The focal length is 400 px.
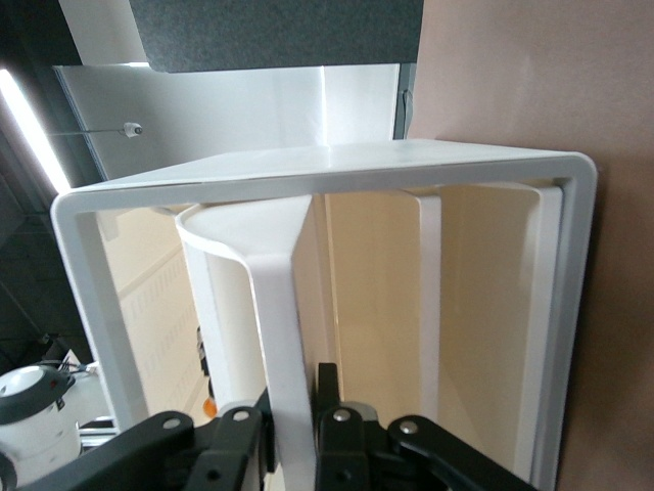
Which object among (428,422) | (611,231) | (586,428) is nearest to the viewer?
(428,422)

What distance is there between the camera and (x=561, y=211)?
220 millimetres

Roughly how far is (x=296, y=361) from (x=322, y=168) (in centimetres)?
12.6

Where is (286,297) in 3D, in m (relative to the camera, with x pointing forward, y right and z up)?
(0.118, -0.013, -0.014)

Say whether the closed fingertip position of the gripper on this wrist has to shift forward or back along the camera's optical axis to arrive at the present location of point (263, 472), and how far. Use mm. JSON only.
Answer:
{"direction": "back", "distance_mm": 48}

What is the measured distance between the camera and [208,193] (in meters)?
0.205

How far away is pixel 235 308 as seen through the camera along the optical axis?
0.771ft

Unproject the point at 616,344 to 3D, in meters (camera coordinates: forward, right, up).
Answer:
(0.211, 0.154, -0.051)

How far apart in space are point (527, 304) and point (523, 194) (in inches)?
2.74

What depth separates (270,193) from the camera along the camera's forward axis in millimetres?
205

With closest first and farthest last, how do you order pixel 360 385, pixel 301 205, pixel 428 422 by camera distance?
pixel 428 422
pixel 301 205
pixel 360 385

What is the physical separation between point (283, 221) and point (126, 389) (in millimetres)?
174

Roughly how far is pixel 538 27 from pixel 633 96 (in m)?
0.113

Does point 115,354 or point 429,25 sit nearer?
point 115,354

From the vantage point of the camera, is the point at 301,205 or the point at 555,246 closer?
the point at 301,205

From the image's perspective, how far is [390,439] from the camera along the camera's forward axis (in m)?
0.112

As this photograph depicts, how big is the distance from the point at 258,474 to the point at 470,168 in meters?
0.169

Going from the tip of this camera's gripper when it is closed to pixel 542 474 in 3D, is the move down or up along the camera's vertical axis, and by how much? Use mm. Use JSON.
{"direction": "down", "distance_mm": 93}

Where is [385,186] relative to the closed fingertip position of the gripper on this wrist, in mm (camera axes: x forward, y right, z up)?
(42, 39, 95)

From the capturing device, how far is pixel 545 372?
0.248 m

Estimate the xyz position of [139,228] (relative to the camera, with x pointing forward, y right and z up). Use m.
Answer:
(0.280, -0.135, 0.015)

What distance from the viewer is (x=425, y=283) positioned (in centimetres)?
23.2

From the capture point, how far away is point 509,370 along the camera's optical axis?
0.296 metres

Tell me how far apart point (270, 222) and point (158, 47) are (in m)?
2.824

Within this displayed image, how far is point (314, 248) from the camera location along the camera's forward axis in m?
0.182

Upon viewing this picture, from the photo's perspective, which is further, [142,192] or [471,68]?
[471,68]

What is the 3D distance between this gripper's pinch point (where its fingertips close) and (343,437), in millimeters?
59
